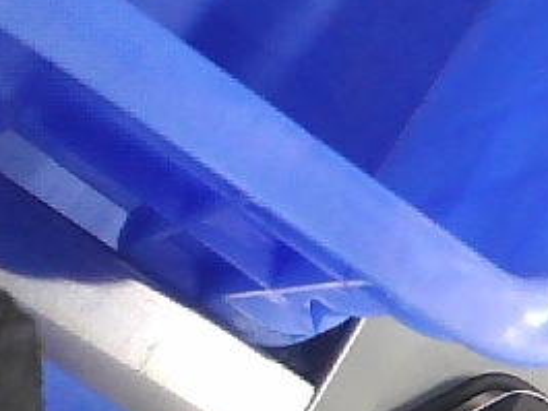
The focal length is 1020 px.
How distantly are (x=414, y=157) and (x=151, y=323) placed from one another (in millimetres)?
93

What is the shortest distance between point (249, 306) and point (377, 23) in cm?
12.4

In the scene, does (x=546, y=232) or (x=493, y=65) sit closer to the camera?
(x=546, y=232)

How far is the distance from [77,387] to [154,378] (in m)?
0.153

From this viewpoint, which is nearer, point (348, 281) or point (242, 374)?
point (348, 281)

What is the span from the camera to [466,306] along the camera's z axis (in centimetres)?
16.4

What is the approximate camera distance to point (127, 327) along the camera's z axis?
30.1 cm

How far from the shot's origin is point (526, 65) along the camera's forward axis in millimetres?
280

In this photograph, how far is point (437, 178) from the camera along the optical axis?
11.11 inches

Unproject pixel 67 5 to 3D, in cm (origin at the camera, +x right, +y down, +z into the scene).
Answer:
(-3.0, -3.0, 15.3)

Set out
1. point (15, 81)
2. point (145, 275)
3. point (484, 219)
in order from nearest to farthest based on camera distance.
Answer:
point (15, 81) < point (484, 219) < point (145, 275)

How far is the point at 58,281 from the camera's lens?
299 mm

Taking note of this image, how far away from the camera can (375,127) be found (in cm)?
34.4

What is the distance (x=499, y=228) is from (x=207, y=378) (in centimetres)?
11.8

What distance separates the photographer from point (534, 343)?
16.8cm

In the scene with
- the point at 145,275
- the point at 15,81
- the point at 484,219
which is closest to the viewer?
the point at 15,81

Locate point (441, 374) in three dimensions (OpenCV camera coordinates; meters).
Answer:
(0.191, 0.194, 1.168)

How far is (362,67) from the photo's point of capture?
1.130ft

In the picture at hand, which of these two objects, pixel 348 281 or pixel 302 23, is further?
pixel 302 23

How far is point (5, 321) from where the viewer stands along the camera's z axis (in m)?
0.107

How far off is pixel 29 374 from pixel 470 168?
17.2 cm

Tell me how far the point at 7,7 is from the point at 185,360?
16.9 cm

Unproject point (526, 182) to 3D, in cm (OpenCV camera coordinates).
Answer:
(5.6, -0.5, 22.1)
